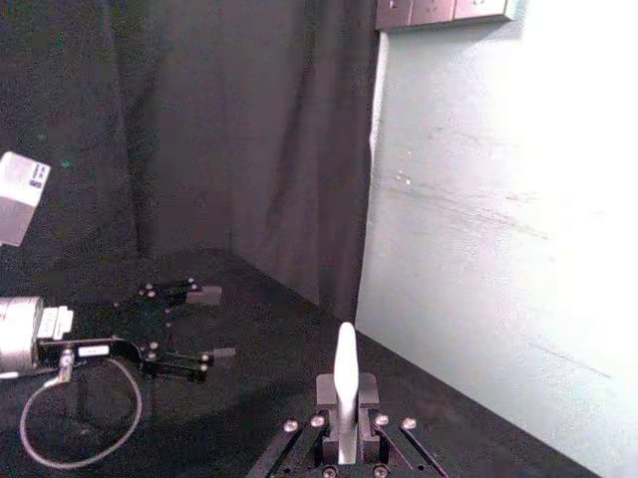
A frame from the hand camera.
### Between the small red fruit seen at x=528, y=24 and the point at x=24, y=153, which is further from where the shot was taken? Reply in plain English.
I don't see a small red fruit.

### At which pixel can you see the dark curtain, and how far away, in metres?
x=250, y=149, 0.820 metres

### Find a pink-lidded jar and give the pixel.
This image doesn't seem to have a pink-lidded jar in it.

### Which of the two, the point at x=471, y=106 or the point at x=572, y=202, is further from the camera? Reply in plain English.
My answer is the point at x=471, y=106.

